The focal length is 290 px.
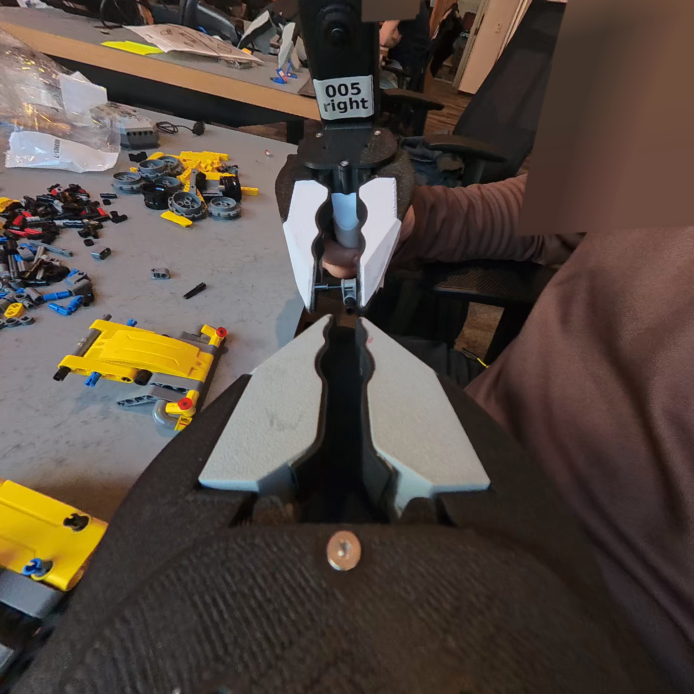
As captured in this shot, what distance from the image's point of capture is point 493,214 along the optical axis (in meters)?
0.332

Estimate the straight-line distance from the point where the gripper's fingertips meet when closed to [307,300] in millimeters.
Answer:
27

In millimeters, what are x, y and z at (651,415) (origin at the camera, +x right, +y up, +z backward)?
(170, -38, -163)

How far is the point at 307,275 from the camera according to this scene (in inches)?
6.50

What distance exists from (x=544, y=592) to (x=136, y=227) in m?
0.425

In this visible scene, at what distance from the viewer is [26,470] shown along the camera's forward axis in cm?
16.3

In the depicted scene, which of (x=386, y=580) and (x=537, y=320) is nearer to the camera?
(x=386, y=580)

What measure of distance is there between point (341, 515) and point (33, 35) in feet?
3.043

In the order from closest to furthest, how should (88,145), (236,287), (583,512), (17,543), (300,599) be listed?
(300,599)
(17,543)
(583,512)
(236,287)
(88,145)

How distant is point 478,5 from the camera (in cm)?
422.2

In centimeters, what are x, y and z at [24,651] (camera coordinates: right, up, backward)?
(-11.8, -11.2, -10.7)

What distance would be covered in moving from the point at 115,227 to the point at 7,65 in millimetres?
274

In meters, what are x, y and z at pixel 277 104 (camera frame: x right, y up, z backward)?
(-0.132, 0.460, -0.552)

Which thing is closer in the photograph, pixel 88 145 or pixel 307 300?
pixel 307 300

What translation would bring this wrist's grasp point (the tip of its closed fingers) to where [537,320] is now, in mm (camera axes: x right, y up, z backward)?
(169, 9, -106)

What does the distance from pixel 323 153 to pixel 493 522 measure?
9.21 inches

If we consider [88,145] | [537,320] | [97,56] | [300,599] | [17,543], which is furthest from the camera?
[97,56]

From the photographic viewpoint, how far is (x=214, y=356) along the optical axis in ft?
0.769

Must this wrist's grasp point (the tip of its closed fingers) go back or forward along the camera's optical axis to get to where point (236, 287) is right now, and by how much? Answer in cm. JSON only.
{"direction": "forward", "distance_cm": 13.9}

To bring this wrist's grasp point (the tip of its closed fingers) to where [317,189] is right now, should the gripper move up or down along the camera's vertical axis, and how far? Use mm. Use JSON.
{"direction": "up", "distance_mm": 92}

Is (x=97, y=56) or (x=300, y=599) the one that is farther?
(x=97, y=56)

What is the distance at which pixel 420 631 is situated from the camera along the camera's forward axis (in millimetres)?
41

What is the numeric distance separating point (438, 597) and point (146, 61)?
0.827m

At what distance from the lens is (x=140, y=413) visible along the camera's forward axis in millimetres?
195

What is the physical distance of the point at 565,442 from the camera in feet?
0.631

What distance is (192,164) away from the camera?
42.8 cm

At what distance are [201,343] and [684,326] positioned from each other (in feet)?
0.991
